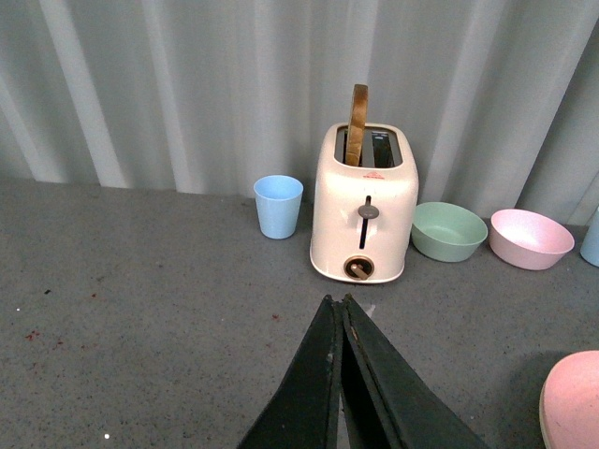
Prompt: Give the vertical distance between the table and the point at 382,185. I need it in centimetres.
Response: Roughly 16.2 centimetres.

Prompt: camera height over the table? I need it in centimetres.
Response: Roughly 36.2 centimetres.

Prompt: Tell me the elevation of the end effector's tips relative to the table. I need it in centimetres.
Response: Roughly 28.7 centimetres.

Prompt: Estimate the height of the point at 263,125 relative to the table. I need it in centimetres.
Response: Roughly 15.5 centimetres.

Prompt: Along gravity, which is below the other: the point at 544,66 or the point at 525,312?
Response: The point at 525,312.

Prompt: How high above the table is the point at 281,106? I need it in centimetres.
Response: Roughly 18.5 centimetres.

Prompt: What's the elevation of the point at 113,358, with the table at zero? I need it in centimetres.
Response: Roughly 0.0 centimetres.

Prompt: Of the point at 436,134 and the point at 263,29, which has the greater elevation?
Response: The point at 263,29.

